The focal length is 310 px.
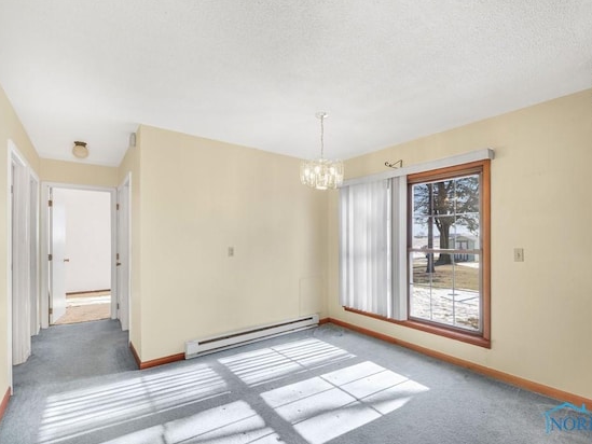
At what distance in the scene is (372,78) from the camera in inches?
89.3

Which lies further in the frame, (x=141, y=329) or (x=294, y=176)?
(x=294, y=176)

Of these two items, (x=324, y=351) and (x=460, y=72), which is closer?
(x=460, y=72)

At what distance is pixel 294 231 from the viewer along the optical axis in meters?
4.55

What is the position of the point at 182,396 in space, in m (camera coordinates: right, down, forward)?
(-0.96, 1.48, 2.72)

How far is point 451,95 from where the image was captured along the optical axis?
2516 mm

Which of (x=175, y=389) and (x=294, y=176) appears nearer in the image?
(x=175, y=389)

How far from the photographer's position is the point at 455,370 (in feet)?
9.86

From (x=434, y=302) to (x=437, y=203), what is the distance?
1.16 meters

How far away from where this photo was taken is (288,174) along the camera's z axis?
4.51m

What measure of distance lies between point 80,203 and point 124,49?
696cm

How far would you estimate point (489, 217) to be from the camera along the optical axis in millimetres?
2946

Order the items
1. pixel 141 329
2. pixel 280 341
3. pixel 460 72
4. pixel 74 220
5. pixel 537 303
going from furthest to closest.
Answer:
pixel 74 220 → pixel 280 341 → pixel 141 329 → pixel 537 303 → pixel 460 72

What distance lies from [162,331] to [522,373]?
3.51m

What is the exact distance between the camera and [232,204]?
397cm

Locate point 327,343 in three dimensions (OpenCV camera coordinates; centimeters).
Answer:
(41, 154, 394)

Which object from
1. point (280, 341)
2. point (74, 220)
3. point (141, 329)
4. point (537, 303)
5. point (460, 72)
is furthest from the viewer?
point (74, 220)

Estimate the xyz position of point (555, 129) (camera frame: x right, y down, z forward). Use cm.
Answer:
(219, -78, 250)

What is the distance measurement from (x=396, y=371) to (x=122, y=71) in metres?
3.46

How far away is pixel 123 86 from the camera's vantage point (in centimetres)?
251

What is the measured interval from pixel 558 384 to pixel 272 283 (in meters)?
3.12

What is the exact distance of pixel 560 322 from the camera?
2442mm

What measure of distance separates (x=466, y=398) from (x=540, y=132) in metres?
2.36
